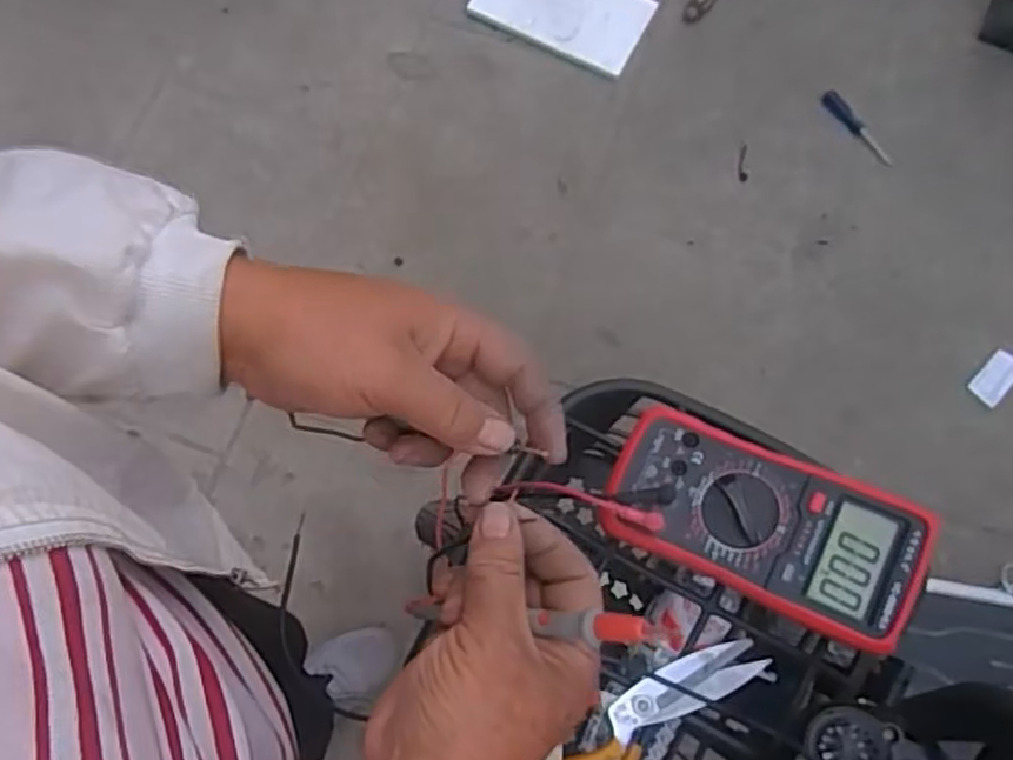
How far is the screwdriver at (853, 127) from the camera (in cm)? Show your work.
Edges: (823, 92), (892, 161)
Real size across the view ~ 16.9 cm
Apparent size = sqrt((892 - 823)**2 + (161 - 92)**2) = 98 px
Focal length ~ 850 px
Distance = focal length * real size / apparent size = 850 * 16.9 / 98 = 146.6 cm
